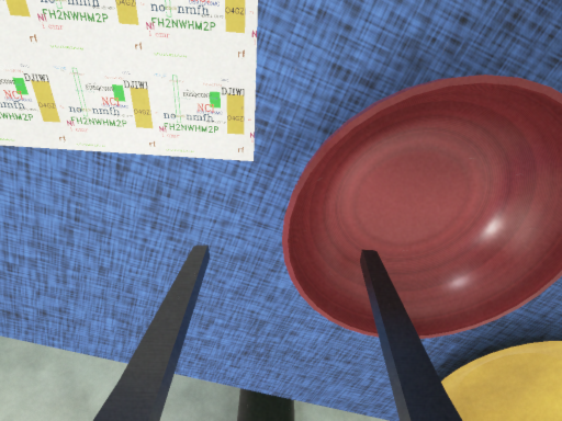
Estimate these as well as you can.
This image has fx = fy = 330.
(1) The bowl near 434,205 or the surface at 3,372: which one is nearer the camera? Return JSON.
Solution: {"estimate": "bowl near 434,205"}
(2) The plate near 510,385 or the surface at 428,105: which one is nearer the camera? Return JSON.
Solution: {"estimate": "surface at 428,105"}
(3) The surface at 369,147 or the surface at 336,380: which one is nearer the camera? Return JSON.
Solution: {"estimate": "surface at 369,147"}
(4) The surface at 454,15 or the surface at 18,184: which one is nearer the camera? Return JSON.
Solution: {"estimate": "surface at 454,15"}
(5) Not the pixel distance, the real one: how far is the plate near 510,385 from the surface at 18,184, in cm? Return JSON.
Solution: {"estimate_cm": 43.5}
(6) How far apart are the bowl near 434,205 and the surface at 428,105 in real space, point to point, in cm? Return JSON.
Solution: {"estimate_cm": 7.0}
(7) distance the surface at 369,147 and the surface at 137,33
(Unit: cm) Return JSON.
Solution: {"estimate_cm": 13.2}
(8) the depth at the surface at 137,33, in cm? Return JSON.
Solution: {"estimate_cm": 16.2}
